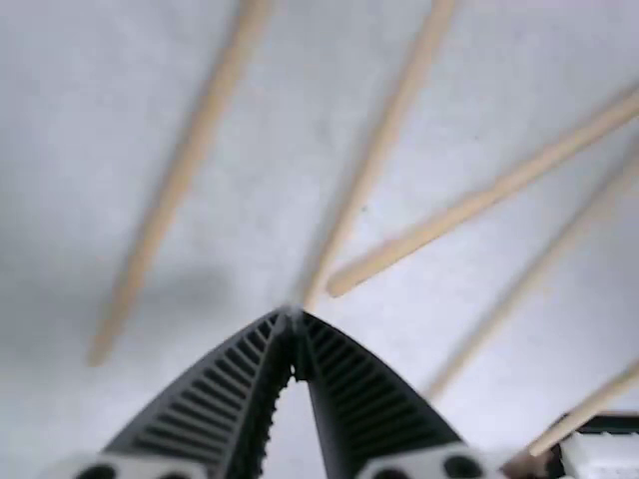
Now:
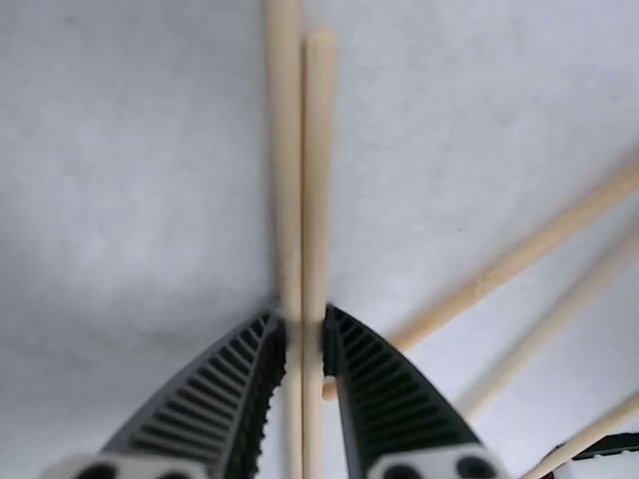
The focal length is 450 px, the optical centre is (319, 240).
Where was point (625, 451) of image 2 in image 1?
[633, 433]
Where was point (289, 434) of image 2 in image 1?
hidden
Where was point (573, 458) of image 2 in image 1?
[579, 432]
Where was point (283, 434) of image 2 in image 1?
hidden
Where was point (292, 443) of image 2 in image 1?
hidden
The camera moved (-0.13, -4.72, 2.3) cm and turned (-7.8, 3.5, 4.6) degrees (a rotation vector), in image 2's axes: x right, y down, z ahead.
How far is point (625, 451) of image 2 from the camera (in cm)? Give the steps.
Match in image 1: (633, 433)
Lens distortion: small
With the camera's turn undone = (633, 433) rotated by (7.8, -3.5, -4.6) degrees = (593, 336)
Shift in y = 336 - 451 = -115 px
Pixels from centre = 336 - 240 = 96 px
Depth = (focal length · move down - pixels from centre · move ahead) / shift = (450 · (-4.72) - 96 · 2.3) / (-115) = (-2124 - 220.8) / (-115) = -2344.8 / (-115) = 20.4 cm
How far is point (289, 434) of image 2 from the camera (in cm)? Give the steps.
Match in image 1: hidden, so can't triangulate
Depth ≈ 14.9 cm
